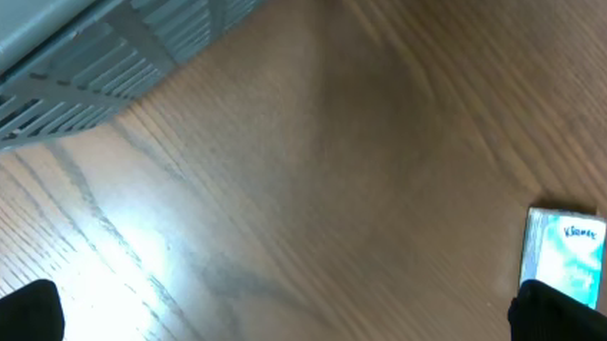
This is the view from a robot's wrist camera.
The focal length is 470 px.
### how about the point at (381, 235), is it farther than 50 centimeters from the camera
No.

### Where along the depth axis is the point at (338, 221), counting from the camera?
About 36.3 centimeters.

### which is nearer, the point at (39, 95) or the point at (441, 264)
The point at (39, 95).

### Using depth, how far is the point at (39, 95) from the point at (381, 235)?
About 26.9 centimeters.

### What's the z-distance of the point at (288, 247) from the camera?
About 35.9 centimeters.

### Give me the depth of the point at (425, 27).
About 36.7 centimeters.

### need distance the point at (425, 27) to the point at (288, 247)
About 20.3 centimeters.

### Guess how far the point at (365, 250) is from the lens.
About 36.7 centimeters.

